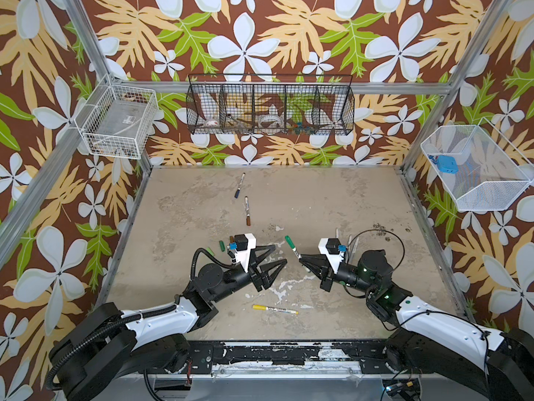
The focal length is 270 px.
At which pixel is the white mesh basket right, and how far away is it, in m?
(482, 170), 0.821 m
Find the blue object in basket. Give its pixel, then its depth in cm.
(446, 164), 86.9 cm
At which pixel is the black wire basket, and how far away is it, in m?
(222, 103), 0.976 m
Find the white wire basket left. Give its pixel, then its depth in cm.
(117, 120), 87.2 cm
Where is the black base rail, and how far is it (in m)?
(238, 357), 0.763 m
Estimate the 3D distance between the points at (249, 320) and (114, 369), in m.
0.457
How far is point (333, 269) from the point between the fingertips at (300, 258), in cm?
10.7
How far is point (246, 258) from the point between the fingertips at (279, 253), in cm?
11.0
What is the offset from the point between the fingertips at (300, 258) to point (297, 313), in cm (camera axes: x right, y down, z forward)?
0.2, 18.7, 7.6
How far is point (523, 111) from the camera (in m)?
0.692
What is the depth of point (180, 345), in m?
0.640
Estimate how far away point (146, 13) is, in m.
0.783
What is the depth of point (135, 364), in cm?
52.9
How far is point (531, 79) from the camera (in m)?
0.673
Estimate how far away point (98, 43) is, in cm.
84.5
